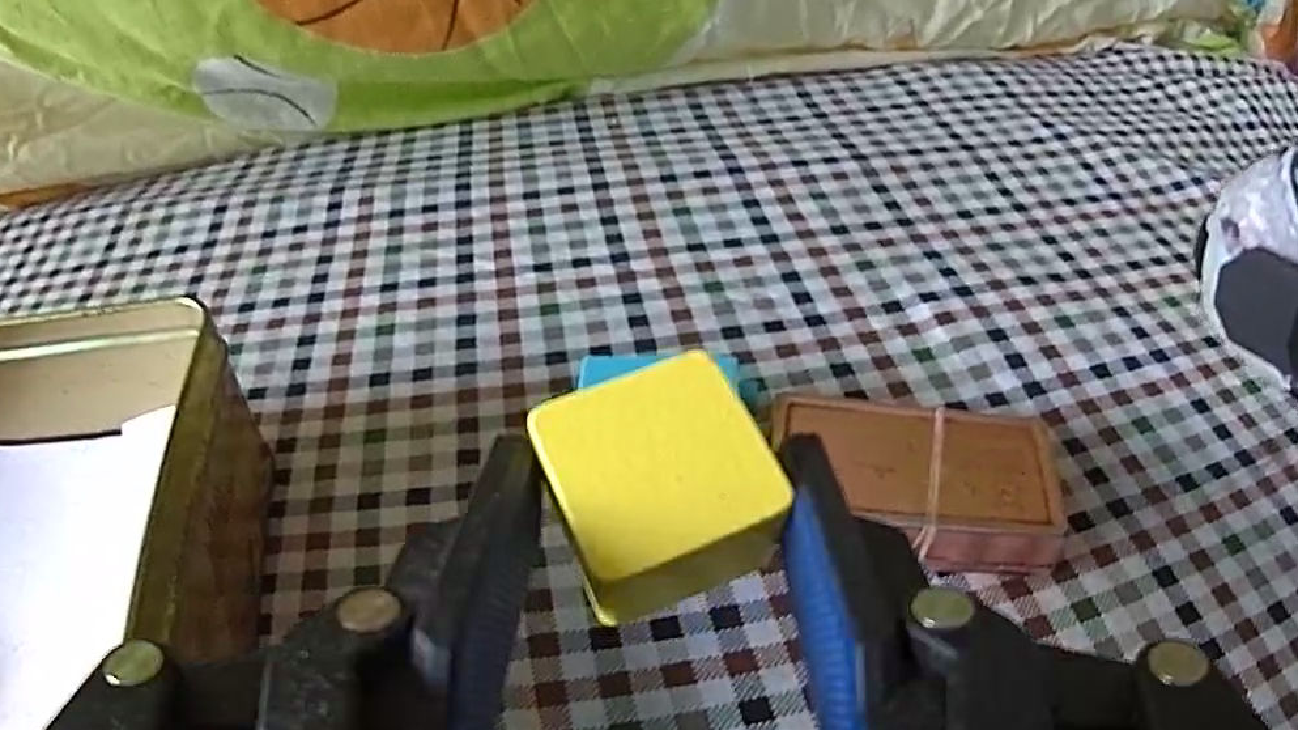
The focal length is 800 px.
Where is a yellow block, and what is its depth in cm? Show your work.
Position in the image: (659, 495)
Opposite edges: (629, 376), (706, 590)
Span in the image = sqrt((706 - 629)^2 + (590 - 376)^2) = 227 px
Physical span ≈ 3.2 cm
Depth = focal length * physical span / span in the image = 800 * 3.2 / 227 = 11.3 cm
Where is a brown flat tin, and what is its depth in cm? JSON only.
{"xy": [940, 488], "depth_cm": 17.0}
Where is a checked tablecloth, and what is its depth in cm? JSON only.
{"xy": [809, 226], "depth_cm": 29.4}
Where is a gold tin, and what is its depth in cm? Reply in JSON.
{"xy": [208, 397], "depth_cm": 16.1}
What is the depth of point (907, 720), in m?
0.065
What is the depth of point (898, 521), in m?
0.162
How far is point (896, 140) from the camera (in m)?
0.348
